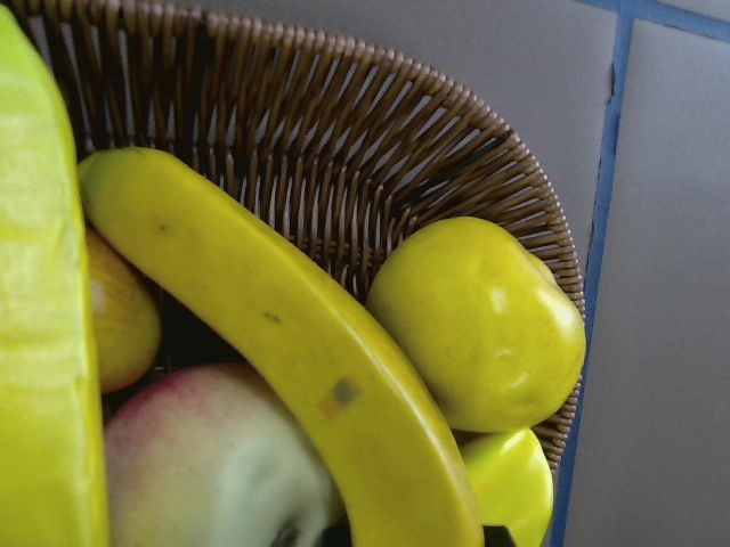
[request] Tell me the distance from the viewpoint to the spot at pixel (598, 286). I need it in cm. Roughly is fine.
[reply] ~27 cm
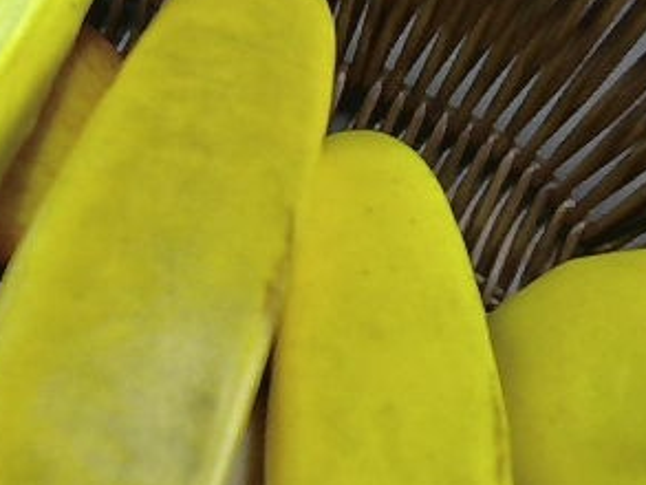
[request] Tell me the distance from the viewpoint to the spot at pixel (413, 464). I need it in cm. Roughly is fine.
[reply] ~14 cm
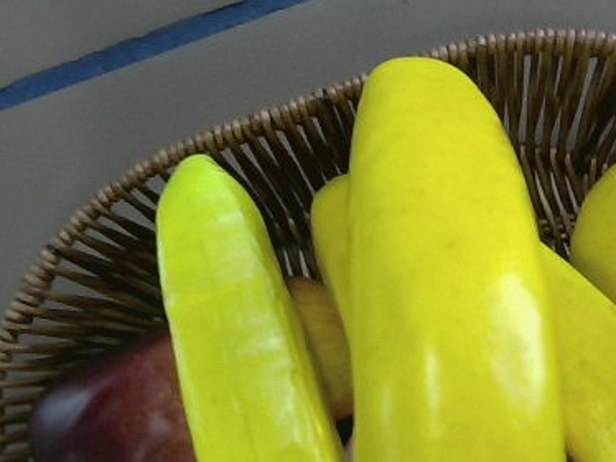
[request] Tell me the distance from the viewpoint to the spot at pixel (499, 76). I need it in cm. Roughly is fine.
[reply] ~26 cm
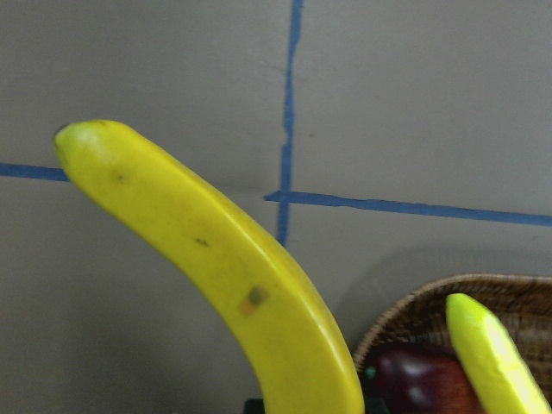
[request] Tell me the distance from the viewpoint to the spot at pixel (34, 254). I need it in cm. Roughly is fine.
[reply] ~31 cm
